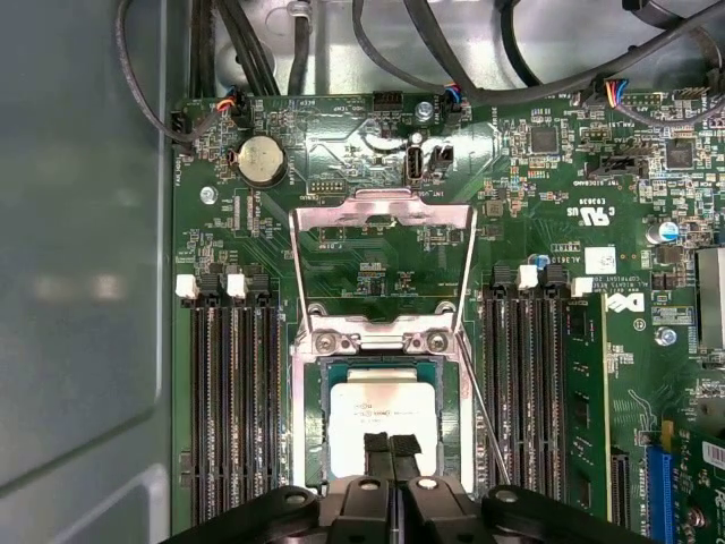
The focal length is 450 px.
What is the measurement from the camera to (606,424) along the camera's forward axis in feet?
0.510

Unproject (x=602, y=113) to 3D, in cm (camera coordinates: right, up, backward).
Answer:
(10.5, 7.2, -19.4)

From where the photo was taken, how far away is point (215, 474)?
18.8cm

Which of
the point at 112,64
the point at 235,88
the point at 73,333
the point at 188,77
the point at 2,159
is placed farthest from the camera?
the point at 188,77

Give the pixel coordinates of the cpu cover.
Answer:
(383, 211)

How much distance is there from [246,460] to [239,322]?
0.192 feet

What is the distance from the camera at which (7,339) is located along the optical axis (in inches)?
4.30

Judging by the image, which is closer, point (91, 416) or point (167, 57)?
point (91, 416)

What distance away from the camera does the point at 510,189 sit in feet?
0.634

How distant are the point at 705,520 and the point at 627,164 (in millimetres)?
137

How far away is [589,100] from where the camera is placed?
0.190 metres

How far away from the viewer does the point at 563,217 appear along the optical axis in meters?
0.192

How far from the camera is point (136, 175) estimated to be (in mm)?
171

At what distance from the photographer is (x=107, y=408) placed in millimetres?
151

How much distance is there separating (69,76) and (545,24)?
0.200 metres

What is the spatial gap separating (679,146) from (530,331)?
103 millimetres

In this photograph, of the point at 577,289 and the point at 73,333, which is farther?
the point at 577,289

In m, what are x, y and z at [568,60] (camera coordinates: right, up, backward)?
(0.097, 0.102, -0.209)
